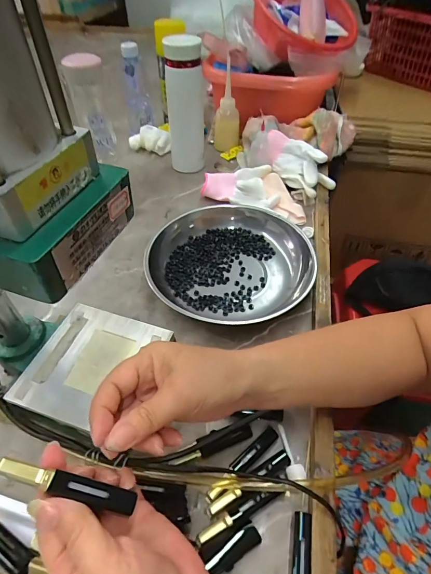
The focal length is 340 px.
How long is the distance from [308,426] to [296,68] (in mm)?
669

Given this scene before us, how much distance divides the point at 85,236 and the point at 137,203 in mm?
422

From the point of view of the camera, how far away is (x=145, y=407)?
0.750 ft

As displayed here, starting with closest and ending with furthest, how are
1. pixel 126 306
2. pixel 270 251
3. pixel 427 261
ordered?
pixel 126 306, pixel 270 251, pixel 427 261

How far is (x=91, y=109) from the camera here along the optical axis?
0.620 meters

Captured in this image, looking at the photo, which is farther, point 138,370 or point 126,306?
point 126,306

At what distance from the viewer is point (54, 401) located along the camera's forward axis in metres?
0.319

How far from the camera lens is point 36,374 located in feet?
1.102

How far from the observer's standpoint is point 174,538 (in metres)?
0.219

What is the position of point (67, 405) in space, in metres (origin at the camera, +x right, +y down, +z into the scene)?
(-0.136, 0.109, 0.316)

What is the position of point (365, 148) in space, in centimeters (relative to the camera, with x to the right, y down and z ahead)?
(28.4, -26.3, 64.9)

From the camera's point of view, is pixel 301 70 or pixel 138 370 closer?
pixel 138 370

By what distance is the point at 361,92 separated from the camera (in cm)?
75.9

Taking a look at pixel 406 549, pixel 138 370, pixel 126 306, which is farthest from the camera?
pixel 126 306

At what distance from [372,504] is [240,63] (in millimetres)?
761

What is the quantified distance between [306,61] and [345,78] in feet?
0.517

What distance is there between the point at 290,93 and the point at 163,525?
2.225ft

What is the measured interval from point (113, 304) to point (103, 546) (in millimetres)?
300

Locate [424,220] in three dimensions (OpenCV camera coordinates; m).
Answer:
(0.442, -0.141, 0.726)

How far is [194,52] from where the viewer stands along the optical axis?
0.520 metres

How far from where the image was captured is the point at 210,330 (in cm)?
42.3

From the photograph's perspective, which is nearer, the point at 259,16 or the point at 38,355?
the point at 38,355

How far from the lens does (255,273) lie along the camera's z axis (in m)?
0.491
